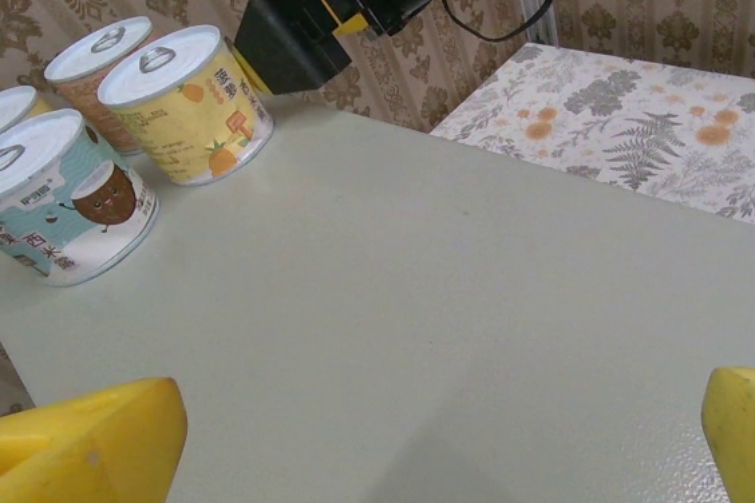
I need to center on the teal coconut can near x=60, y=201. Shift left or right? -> left
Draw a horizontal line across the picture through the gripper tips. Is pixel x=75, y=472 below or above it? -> below
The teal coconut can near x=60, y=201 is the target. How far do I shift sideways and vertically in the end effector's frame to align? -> 183 mm to the left, 35 mm down
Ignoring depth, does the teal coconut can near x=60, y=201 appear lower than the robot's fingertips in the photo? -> no
